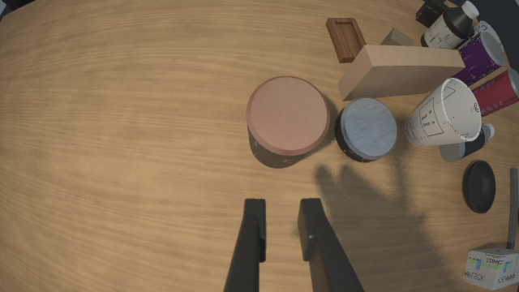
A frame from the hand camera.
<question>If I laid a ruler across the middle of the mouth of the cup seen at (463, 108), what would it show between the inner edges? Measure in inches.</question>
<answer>3.0 in</answer>
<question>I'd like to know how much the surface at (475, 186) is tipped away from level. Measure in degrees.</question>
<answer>0 degrees</answer>
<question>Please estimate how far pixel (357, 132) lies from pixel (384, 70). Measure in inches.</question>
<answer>3.3 in</answer>
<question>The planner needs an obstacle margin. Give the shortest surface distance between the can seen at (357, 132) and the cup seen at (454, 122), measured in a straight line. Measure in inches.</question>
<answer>1.2 in</answer>
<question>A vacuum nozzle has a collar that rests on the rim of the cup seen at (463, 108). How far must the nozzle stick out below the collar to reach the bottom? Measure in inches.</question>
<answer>3.9 in</answer>
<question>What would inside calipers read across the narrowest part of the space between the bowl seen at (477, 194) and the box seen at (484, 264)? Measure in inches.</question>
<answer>2.7 in</answer>
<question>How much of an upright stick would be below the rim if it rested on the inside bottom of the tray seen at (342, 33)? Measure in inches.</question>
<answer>0.3 in</answer>
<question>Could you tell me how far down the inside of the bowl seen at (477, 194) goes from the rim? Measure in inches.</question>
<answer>0.9 in</answer>
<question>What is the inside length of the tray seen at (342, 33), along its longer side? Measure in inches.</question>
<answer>2.4 in</answer>
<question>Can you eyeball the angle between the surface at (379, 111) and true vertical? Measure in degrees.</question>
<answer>90 degrees</answer>
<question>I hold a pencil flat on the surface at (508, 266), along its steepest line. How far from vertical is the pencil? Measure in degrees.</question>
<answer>90 degrees</answer>
